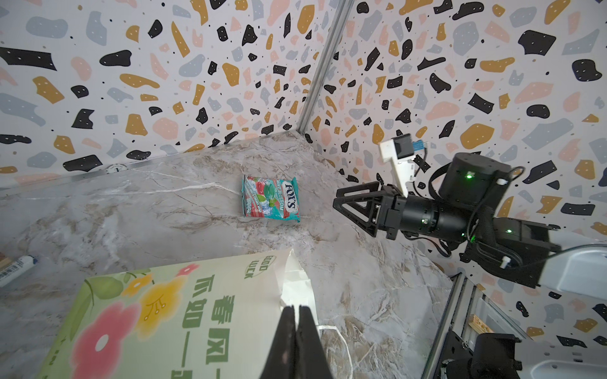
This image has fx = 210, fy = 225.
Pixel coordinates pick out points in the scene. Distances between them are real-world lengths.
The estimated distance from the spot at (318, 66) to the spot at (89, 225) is twenty-nine inches.
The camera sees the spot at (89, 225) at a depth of fifteen inches.
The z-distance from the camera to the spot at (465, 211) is twelve inches.
